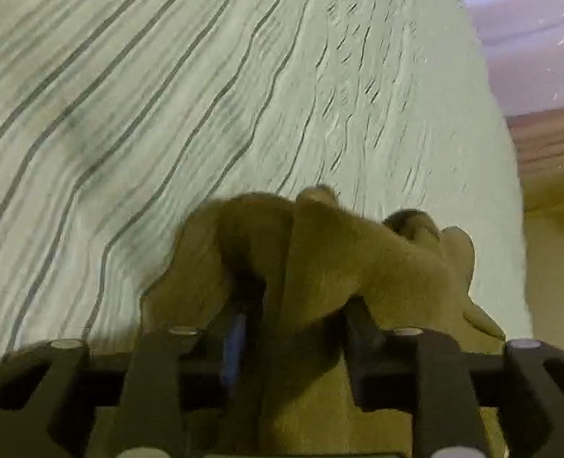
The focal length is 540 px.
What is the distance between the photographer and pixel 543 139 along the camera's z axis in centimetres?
197.5

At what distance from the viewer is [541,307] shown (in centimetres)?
216.2

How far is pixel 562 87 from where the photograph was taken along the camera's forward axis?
6.001 feet

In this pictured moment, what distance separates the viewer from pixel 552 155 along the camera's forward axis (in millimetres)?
2031

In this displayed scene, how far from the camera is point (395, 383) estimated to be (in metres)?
0.096

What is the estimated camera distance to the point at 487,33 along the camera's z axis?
5.643ft

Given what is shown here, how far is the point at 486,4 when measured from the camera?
1.637m
